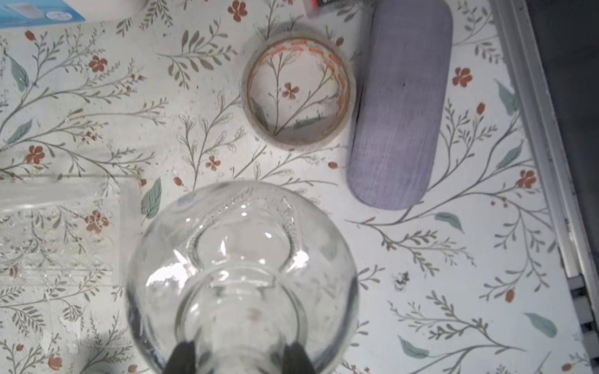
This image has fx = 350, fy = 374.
[request] If you measured from the camera, how much farther would pixel (392,121) be than pixel (160,323)? [centimetres]
[reply] Just about 16.9 cm.
[request] Quick one: depth of pixel (511,215)? [centimetres]
[reply] About 32.7 cm.
[request] From the camera, how far is pixel (422,306)? [centimetres]
[reply] I'd estimate 31.8 cm.
[request] How far back from the lens is pixel (320,154)? [centimetres]
[reply] That's 30.1 cm.
[request] Tell me how far into the scene pixel (487,134) sits, measured from the camera. [centimetres]
[reply] Roughly 32.1 cm.
[request] How far is pixel (339,175) from where the picture was taken? [centimetres]
[reply] Somewhere near 30.4 cm.
